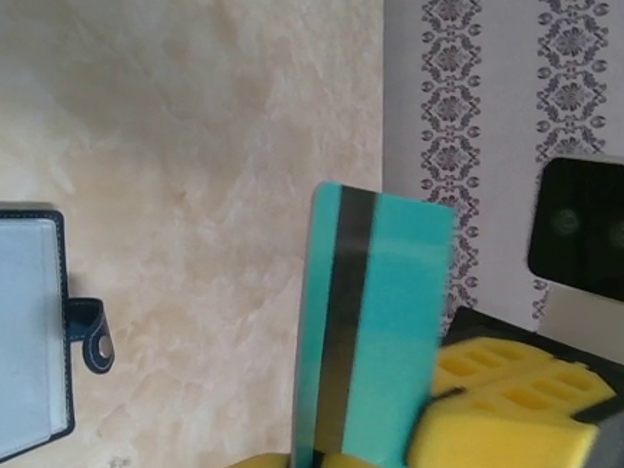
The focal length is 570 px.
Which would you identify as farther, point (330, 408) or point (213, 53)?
point (213, 53)

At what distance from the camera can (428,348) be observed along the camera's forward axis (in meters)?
0.116

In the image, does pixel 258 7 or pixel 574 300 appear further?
pixel 258 7

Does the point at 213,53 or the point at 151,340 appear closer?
the point at 151,340

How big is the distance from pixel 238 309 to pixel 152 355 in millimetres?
92

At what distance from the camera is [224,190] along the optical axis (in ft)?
1.255

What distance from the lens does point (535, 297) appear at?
647mm

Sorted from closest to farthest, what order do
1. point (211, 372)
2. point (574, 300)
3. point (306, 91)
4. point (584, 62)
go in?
point (574, 300), point (211, 372), point (306, 91), point (584, 62)

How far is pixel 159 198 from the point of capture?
0.322 meters

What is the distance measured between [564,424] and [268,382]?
335 millimetres

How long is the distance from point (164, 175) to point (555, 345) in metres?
0.231

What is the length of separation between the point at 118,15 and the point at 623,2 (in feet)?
1.822

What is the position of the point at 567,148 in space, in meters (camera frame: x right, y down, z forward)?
(0.283, -0.094, 0.639)

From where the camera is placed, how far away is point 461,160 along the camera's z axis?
68.6 centimetres

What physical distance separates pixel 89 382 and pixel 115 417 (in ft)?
0.092

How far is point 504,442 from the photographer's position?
117 mm

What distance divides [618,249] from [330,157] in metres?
0.387

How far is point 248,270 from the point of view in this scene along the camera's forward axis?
0.408m

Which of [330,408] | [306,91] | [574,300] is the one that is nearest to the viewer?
[330,408]

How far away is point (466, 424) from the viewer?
0.386 ft

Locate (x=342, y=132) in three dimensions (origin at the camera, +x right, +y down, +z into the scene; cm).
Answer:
(3.0, -10.0, 57.1)

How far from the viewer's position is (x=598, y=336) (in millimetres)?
182

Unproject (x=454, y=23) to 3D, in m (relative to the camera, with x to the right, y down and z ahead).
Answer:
(0.170, -0.251, 0.697)
